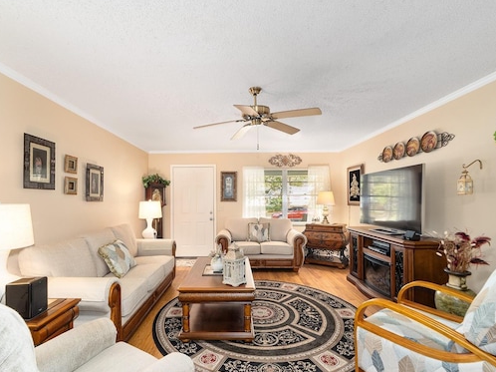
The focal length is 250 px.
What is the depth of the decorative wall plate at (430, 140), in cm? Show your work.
Edge pixels: (429, 130), (429, 152)
Actual span: about 26.0 cm
Apparent span = 152 - 130 = 22 px
Depth = focal length * actual span / apparent span = 250 * 26.0 / 22 = 295.5 cm
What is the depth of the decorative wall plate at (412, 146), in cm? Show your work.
Edge pixels: (412, 137), (412, 156)
Actual span: about 25.2 cm
Apparent span = 156 - 137 = 19 px
Depth = focal length * actual span / apparent span = 250 * 25.2 / 19 = 331.6 cm
